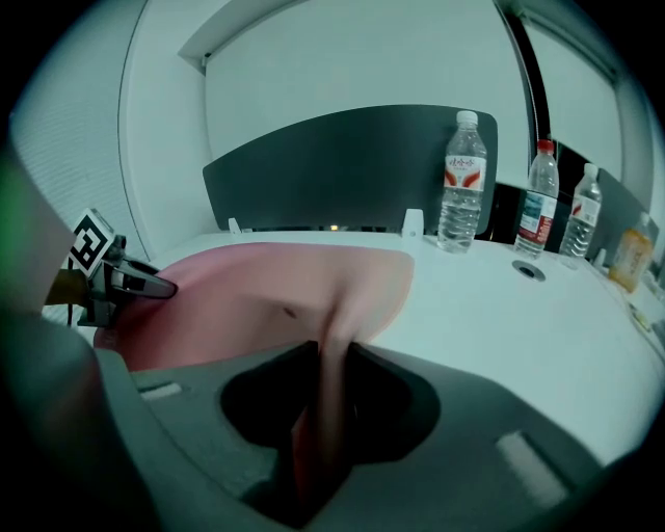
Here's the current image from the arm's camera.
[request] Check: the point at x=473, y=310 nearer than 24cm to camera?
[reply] Yes
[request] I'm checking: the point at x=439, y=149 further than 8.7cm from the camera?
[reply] Yes
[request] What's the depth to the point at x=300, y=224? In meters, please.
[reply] I'd estimate 0.393m.
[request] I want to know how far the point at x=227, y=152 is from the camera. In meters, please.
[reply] Around 0.538m.
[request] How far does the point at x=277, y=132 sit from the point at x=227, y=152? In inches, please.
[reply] It's about 19.3in.
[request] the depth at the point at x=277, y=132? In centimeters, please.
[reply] The camera is 27.9cm from the point at x=277, y=132.
